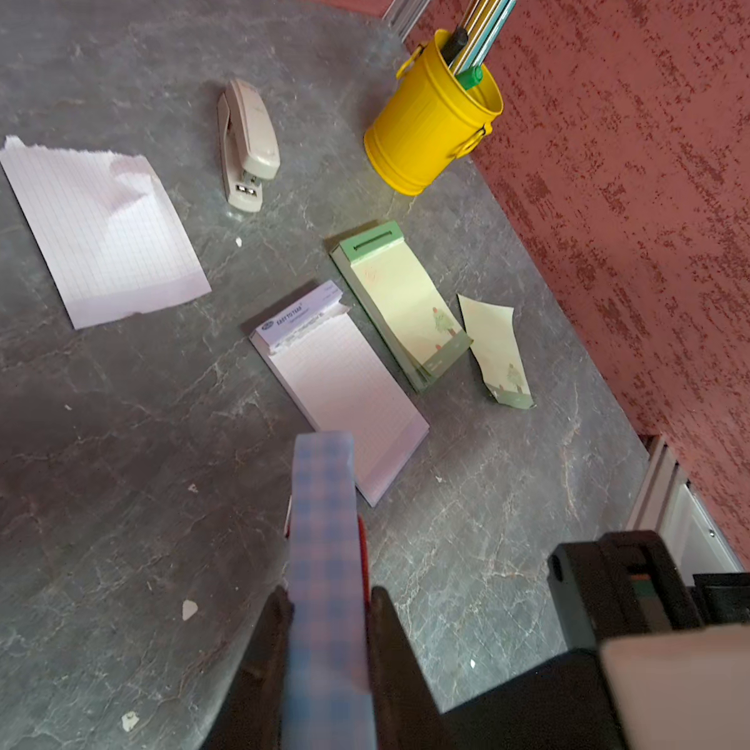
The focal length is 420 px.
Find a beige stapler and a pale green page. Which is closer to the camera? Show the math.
Beige stapler: at (250, 154), depth ~ 31.2 cm
Pale green page: at (487, 319), depth ~ 48.5 cm
Compare the depths: 31.2 < 48.5
Answer: beige stapler
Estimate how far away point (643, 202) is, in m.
0.556
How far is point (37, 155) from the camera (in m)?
0.270
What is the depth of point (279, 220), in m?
0.367
